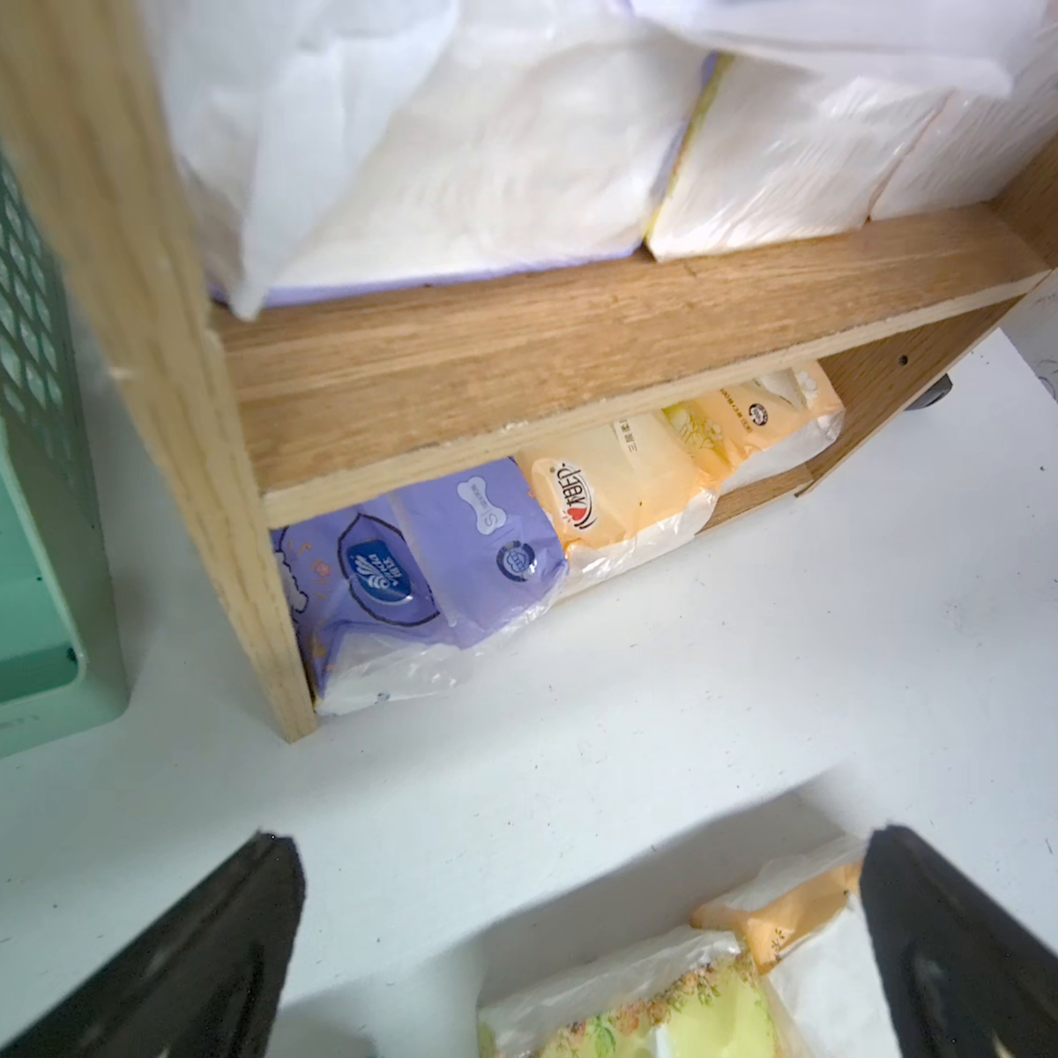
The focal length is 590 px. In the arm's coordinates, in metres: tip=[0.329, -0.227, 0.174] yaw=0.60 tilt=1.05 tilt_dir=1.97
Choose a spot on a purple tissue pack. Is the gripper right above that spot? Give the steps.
Purple tissue pack: at (439, 563)
Going straight down, the gripper lands at: (448, 886)
Error right in the image: about -0.023 m
Error up in the image: about 0.090 m
Image right, in the arm's axes = (cos(yaw), sin(yaw)) = (cos(0.60), sin(0.60)) = (0.825, 0.565)
Image up, in the arm's axes = (-sin(yaw), cos(yaw)) = (-0.565, 0.825)
Move = error right * image right + error up * image up = -0.023 * (0.825, 0.565) + 0.090 * (-0.565, 0.825) = (-0.070, 0.061) m
New position = tip + move = (0.329, -0.227) + (-0.070, 0.061) = (0.259, -0.166) m
Distance to move = sqrt((-0.070)^2 + 0.061^2) = 0.093 m
Lined up (within 0.02 m)? 0.093 >= 0.02, so no
